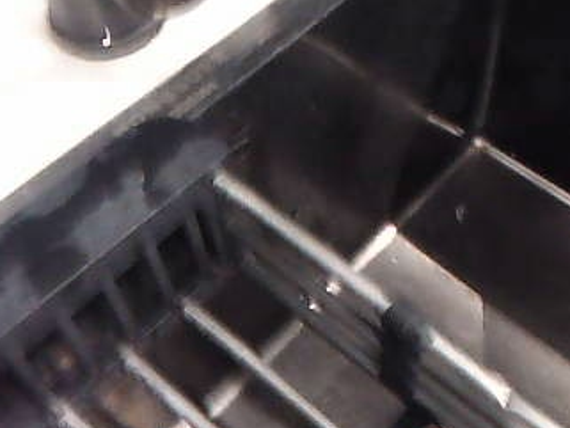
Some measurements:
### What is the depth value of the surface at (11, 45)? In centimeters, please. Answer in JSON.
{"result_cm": 36.7}

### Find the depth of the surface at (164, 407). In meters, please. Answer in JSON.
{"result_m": 0.339}

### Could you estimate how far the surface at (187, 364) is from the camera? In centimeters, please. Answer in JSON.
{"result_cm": 35.8}

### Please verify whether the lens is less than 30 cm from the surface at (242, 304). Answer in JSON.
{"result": false}

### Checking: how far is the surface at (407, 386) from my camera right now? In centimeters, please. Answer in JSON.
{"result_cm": 30.9}

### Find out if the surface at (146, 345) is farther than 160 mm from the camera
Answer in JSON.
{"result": true}

